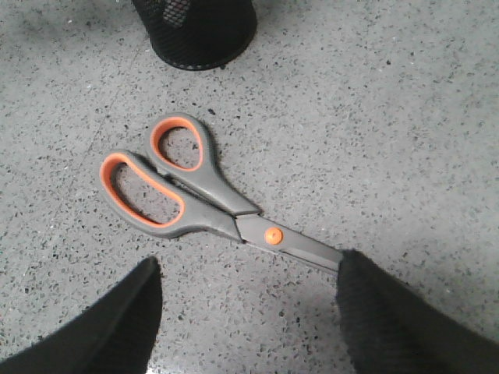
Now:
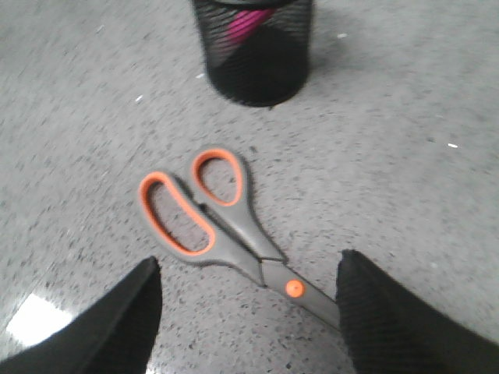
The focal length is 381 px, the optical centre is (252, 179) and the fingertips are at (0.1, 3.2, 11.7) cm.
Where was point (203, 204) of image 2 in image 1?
[169, 175]
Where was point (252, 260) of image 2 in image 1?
[226, 218]
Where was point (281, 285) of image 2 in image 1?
[259, 236]
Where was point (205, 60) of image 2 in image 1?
[149, 31]
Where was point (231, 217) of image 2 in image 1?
[198, 181]
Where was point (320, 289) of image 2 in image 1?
[299, 232]
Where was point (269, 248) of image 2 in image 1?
[242, 203]
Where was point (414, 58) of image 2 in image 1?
out of view
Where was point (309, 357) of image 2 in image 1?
[301, 300]
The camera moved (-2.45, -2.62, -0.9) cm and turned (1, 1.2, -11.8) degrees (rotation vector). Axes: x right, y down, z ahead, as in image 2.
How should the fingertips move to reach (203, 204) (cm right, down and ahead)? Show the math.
In image 1: (169, 175)
Lens distortion: small
Corrected for the turn = (169, 175) rotated by (-1, -1.2, 11.8) degrees = (163, 164)
Disparity in x = 163 - 203 = -40 px
Pixels from centre = 163 - 252 = -89 px
Depth = (focal length × move right - pixels from centre × move ahead) / disparity = (381 × (-2.45) - (-89) × (-0.9)) / (-40) = (-933.45 - 80.1) / (-40) = -1013.55 / (-40) = 25.3 cm
Right of the camera = (x - centre x) × depth / focal length = (203 - 252) × 25.3 / 381 = -3.3 cm
Down from the camera = (y - centre y) × depth / focal length = (204 - 179) × 25.3 / 381 = 1.7 cm
From the fingertips = (right, down, depth) - fingertips = (-3.3, 1.7, 25.3) - (0.1, 3.2, 11.7) = (-3.4, -1.5, 13.6) cm
Would the fingertips close on that exact spot? no
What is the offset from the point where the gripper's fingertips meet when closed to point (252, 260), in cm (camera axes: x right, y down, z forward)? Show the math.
In image 1: (226, 218)
Lens distortion: small
Corrected for the turn = (226, 218) rotated by (-1, -1.2, 11.8) degrees = (210, 218)
Disparity in x = 210 - 252 = -42 px
Pixels from centre = 210 - 252 = -42 px
Depth = (focal length × move right - pixels from centre × move ahead) / disparity = (381 × (-2.45) - (-42) × (-0.9)) / (-42) = (-933.45 - 37.8) / (-42) = -971.25 / (-42) = 23.1 cm
Right of the camera = (x - centre x) × depth / focal length = (252 - 252) × 23.1 / 381 = 0.0 cm
Down from the camera = (y - centre y) × depth / focal length = (260 - 179) × 23.1 / 381 = 4.9 cm
From the fingertips = (right, down, depth) - fingertips = (0.0, 4.9, 23.1) - (0.1, 3.2, 11.7) = (-0.1, 1.7, 11.4) cm
Would the fingertips close on that exact spot? no
